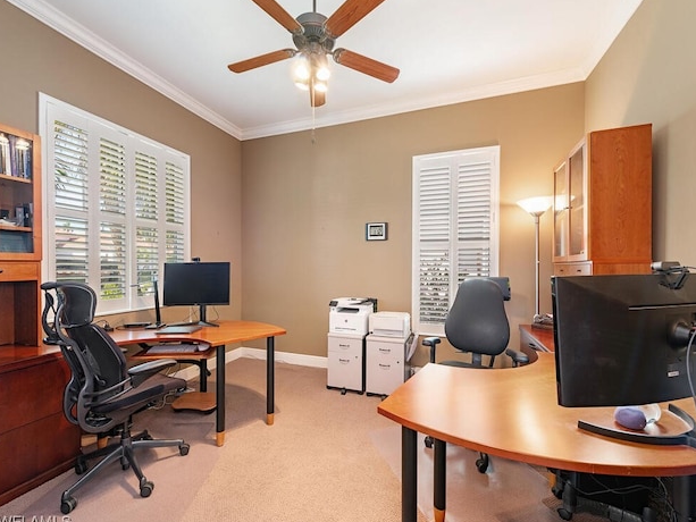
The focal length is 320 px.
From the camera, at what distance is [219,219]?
4.09m

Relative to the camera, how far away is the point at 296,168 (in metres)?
4.17

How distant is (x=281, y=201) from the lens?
427cm

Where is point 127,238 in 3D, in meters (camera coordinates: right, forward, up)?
(-2.08, 3.01, 0.21)

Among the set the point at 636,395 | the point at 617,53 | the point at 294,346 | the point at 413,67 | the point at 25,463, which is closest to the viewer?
the point at 636,395

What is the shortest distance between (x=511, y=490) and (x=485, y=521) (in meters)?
0.35

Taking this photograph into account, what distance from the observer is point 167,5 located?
2264mm

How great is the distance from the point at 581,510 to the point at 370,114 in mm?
3838

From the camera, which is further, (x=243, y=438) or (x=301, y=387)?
(x=301, y=387)

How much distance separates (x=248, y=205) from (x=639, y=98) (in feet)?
13.3

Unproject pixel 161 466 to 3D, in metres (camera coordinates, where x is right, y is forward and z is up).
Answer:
(-1.23, 2.07, -1.36)

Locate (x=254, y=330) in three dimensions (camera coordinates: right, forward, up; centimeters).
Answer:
(-79, 268, -59)

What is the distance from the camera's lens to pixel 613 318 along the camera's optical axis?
915 millimetres

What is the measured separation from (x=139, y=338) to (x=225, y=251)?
1.97 meters

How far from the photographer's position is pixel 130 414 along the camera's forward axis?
187 centimetres

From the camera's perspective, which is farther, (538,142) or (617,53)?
(538,142)

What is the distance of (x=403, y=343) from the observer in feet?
10.3

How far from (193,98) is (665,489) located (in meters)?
4.74

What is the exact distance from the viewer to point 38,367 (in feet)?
6.22

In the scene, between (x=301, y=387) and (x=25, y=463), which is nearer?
(x=25, y=463)

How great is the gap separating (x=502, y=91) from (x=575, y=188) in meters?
1.54

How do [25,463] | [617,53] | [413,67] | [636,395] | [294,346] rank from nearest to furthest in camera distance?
[636,395], [25,463], [617,53], [413,67], [294,346]

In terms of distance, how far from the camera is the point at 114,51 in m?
2.76
